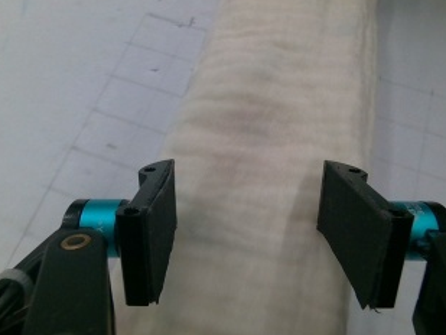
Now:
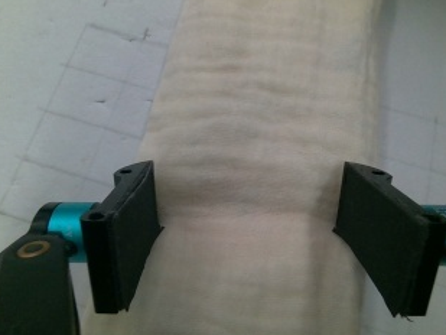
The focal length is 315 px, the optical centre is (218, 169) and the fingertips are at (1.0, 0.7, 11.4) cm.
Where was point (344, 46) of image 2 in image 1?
[344, 20]
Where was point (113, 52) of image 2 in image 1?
[165, 34]
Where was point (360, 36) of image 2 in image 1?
[357, 13]
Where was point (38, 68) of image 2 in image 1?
[107, 45]
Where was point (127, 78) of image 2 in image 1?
[175, 53]
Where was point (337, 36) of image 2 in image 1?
[338, 13]
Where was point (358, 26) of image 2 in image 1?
[356, 6]
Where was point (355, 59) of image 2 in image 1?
[354, 29]
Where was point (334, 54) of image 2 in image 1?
[336, 27]
